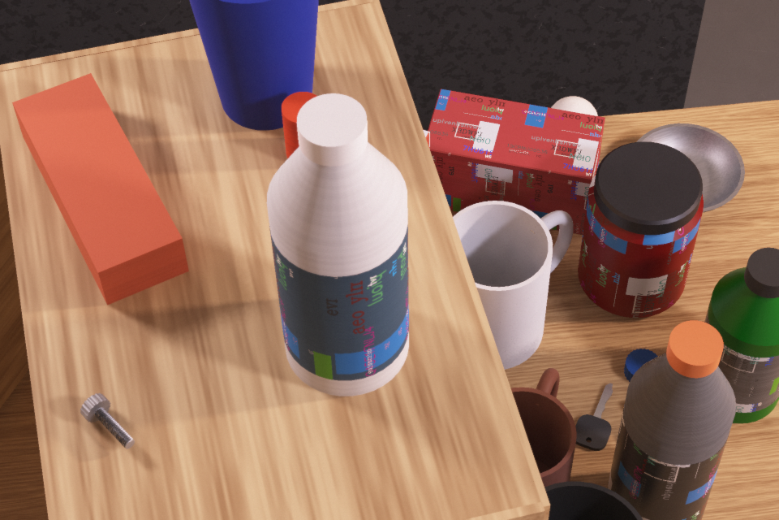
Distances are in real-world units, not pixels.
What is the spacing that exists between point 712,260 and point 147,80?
0.462 m

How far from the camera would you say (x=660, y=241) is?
41.50 inches

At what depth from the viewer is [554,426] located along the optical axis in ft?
3.322

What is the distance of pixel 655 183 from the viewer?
106.0cm

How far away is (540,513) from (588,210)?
366mm

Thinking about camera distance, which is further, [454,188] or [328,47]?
[454,188]

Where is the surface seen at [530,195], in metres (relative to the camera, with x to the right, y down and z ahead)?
(0.103, -0.047, 1.153)

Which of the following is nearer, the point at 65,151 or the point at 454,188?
the point at 65,151

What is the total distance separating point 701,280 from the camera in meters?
1.151

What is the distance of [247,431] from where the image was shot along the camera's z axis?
782 millimetres

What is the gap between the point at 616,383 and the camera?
1.100 metres

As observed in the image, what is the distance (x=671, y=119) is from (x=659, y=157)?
0.584 feet

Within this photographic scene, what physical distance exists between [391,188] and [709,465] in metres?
0.339

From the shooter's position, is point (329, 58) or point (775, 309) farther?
point (775, 309)

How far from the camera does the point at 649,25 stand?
5.367 feet

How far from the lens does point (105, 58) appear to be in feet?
3.060

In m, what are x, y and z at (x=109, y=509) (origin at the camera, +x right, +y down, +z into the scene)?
(-0.135, 0.120, 0.758)

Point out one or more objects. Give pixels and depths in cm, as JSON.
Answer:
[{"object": "box", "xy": [514, 154], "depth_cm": 113.6}, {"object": "key", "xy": [595, 425], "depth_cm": 107.7}]
